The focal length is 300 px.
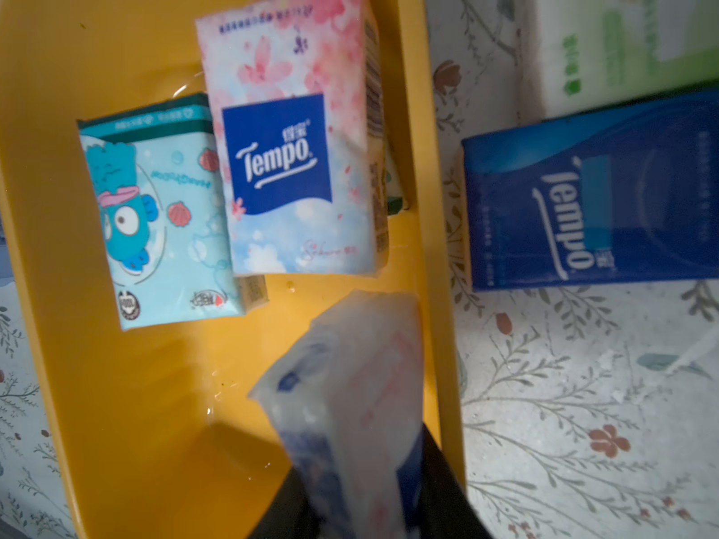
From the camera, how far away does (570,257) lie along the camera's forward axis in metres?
0.097

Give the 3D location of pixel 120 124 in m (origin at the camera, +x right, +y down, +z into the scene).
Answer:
(-0.082, -0.046, 0.107)

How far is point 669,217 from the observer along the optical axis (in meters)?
0.087

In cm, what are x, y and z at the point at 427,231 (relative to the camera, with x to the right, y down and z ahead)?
(1.7, -0.9, 7.6)

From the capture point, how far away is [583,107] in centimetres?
9.1

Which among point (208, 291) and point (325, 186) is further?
point (208, 291)

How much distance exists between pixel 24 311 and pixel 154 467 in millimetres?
85

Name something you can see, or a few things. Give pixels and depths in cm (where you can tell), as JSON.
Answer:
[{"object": "dark blue packet", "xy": [594, 192], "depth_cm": 9.2}, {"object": "pink Tempo packet", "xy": [296, 150], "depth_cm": 8.8}, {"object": "light-blue cartoon packet", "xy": [161, 219], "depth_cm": 10.9}, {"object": "blurred pink-and-blue packet", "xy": [356, 397]}]

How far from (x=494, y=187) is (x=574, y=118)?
0.099 feet

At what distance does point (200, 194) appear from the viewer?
0.106 m

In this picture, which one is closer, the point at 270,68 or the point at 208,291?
the point at 270,68

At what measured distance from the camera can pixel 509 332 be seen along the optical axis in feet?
0.433

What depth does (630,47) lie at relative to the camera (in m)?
0.084

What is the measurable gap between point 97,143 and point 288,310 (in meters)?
0.097

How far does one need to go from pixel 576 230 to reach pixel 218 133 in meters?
0.117

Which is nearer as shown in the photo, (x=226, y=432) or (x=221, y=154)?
(x=221, y=154)

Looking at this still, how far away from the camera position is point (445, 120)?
12.8 centimetres

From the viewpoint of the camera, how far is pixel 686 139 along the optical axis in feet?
0.274
